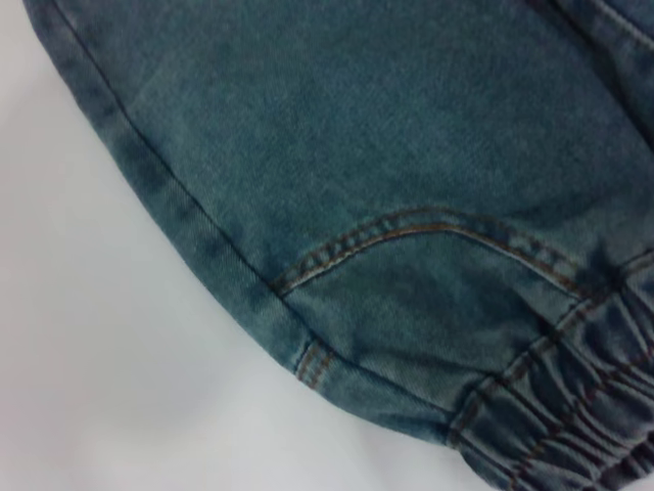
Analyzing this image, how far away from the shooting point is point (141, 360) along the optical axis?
0.265m

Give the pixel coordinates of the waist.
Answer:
(572, 419)

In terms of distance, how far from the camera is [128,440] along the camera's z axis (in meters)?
0.260

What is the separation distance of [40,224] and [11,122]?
0.185ft

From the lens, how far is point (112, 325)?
27.2 centimetres

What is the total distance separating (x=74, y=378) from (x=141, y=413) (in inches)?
1.41

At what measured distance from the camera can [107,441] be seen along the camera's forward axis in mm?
262

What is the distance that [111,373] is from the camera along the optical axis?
26.6 centimetres

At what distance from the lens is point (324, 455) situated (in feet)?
0.809

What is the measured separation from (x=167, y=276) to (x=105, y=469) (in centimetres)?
8.3

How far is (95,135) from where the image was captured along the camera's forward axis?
0.296 metres

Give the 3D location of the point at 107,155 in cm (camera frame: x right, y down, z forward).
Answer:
(-10.6, -4.3, 29.2)

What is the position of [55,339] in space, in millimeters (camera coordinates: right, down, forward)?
(-123, 41, 276)

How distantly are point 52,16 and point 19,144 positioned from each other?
0.223ft

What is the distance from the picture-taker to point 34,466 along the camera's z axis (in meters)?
0.267
